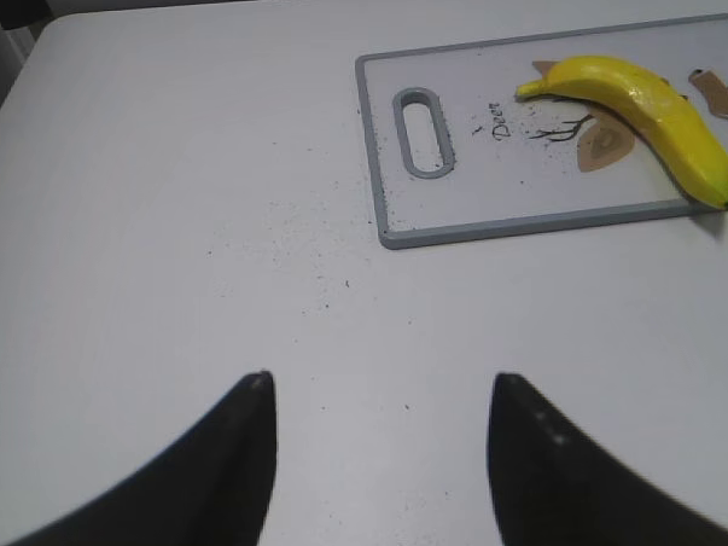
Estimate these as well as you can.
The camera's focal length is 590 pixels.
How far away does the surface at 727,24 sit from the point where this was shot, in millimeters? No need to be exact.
Close to 541 millimeters.
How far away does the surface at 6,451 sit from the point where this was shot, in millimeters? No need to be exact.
Close to 357 millimeters.
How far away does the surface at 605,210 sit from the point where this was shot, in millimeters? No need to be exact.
Close to 425 millimeters.
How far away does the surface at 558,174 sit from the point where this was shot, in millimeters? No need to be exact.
Close to 448 millimeters.
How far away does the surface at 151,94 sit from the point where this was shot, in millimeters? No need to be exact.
Close to 549 millimeters.
